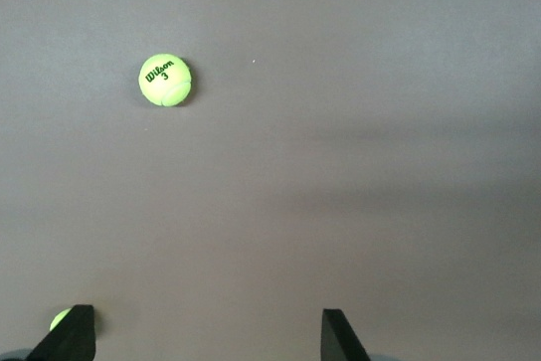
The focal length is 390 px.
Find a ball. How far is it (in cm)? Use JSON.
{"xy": [164, 80], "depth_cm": 48.9}
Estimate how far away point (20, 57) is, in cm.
54.6
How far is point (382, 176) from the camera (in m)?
0.571
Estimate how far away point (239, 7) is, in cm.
52.3
